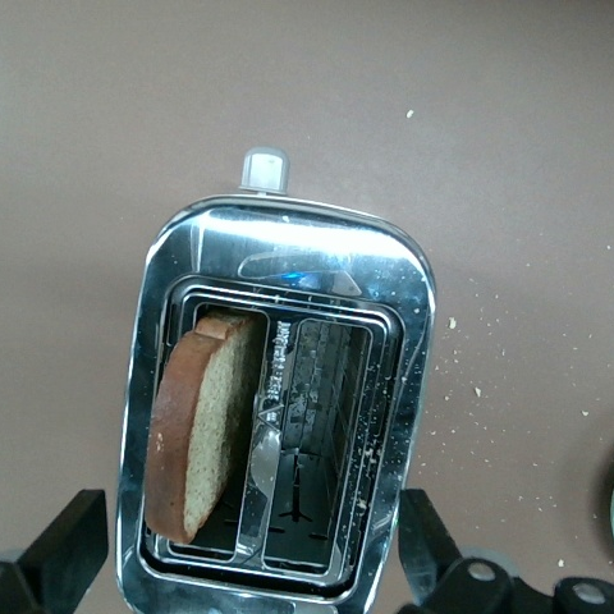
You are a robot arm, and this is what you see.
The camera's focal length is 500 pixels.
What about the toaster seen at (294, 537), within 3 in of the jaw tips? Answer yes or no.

No.

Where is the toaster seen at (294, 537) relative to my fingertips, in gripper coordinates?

Right: 0.6 in, down: 3.2 in, forward: 4.7 in.

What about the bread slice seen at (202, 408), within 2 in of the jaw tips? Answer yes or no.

No.

